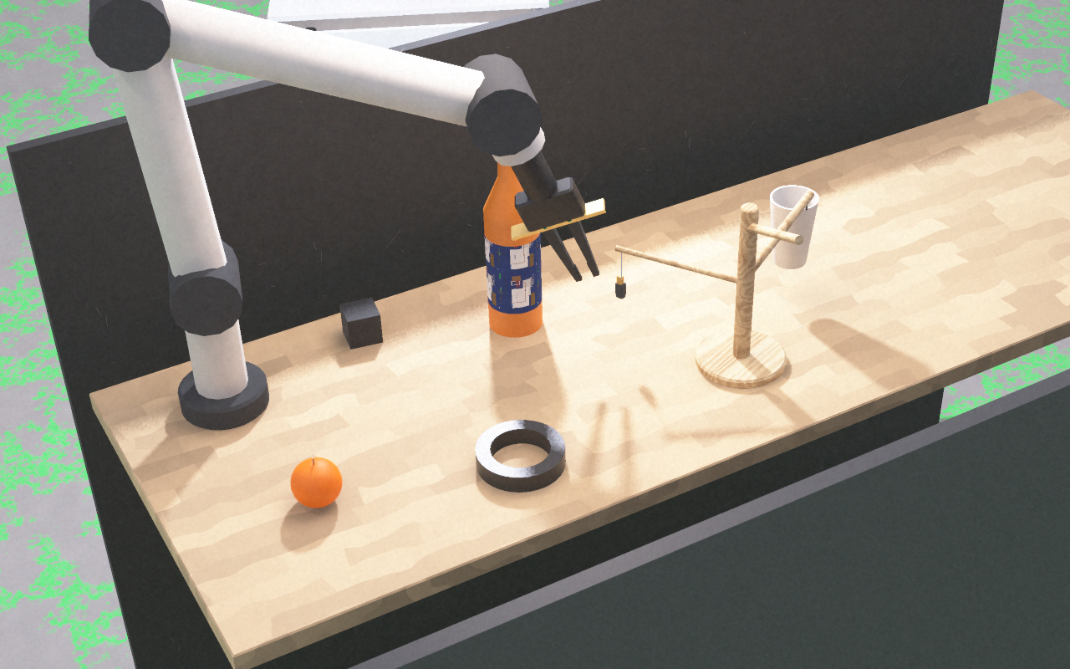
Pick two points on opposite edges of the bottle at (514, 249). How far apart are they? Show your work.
Actual span ≈ 7.4 cm
Edges: (486, 251), (540, 248)
Span in pixels = √((540 - 486)² + (251 - 248)²) = 54 px
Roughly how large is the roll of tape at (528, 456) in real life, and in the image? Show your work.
Actual span ≈ 11.1 cm
Edges: (476, 456), (565, 456)
Span in pixels = 565 - 476 = 89 px
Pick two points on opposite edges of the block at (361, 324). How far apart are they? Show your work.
Actual span ≈ 6.4 cm
Edges: (356, 300), (366, 345)
Span in pixels = √((366 - 356)² + (345 - 300)²) = 46 px
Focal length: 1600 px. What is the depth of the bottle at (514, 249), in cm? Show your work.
Distance from the camera = focal length · actual span / span in pixels = 1600 · 7.4 / 54 = 219.3 cm
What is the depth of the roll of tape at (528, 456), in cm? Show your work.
Distance from the camera = focal length · actual span / span in pixels = 1600 · 11.1 / 89 = 199.6 cm
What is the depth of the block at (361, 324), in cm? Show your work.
Distance from the camera = focal length · actual span / span in pixels = 1600 · 6.4 / 46 = 222.6 cm
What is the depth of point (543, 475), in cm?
195.7
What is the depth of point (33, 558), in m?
3.097
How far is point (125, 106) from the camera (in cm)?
183.4
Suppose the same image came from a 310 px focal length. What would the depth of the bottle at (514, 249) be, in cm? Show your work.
Distance from the camera = focal length · actual span / span in pixels = 310 · 7.4 / 54 = 42.5 cm
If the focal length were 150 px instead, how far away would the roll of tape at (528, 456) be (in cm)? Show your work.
Distance from the camera = focal length · actual span / span in pixels = 150 · 11.1 / 89 = 18.7 cm
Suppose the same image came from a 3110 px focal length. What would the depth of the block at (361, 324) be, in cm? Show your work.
Distance from the camera = focal length · actual span / span in pixels = 3110 · 6.4 / 46 = 432.7 cm
